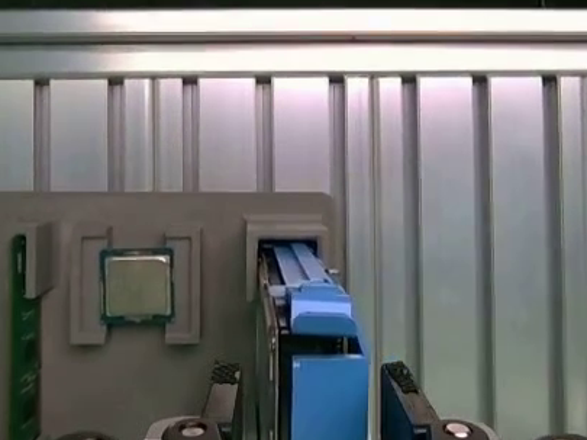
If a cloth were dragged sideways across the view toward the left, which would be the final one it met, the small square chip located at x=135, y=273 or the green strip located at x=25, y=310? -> The green strip.
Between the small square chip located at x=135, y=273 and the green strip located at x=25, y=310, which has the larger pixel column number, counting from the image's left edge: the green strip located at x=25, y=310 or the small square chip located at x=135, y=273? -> The small square chip.
